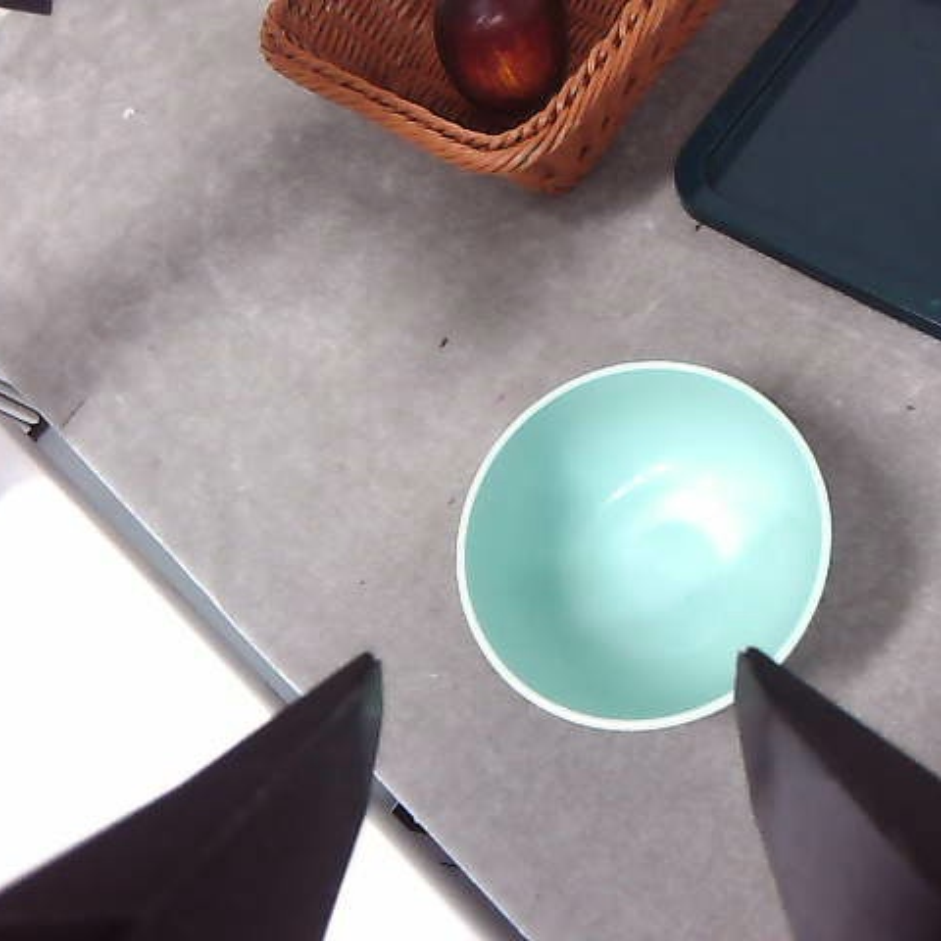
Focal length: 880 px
- Is the gripper to the left of the bowl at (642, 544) in the image?
(1) No
(2) Yes
- (2)
- my fingertips and the plum: how far apart?
(1) 226 millimetres
(2) 331 millimetres
- (2)
- How far does the TCP still need to travel forward to reach the level of the bowl?
(1) 46 millimetres
(2) 198 millimetres
(3) 96 millimetres
- (2)
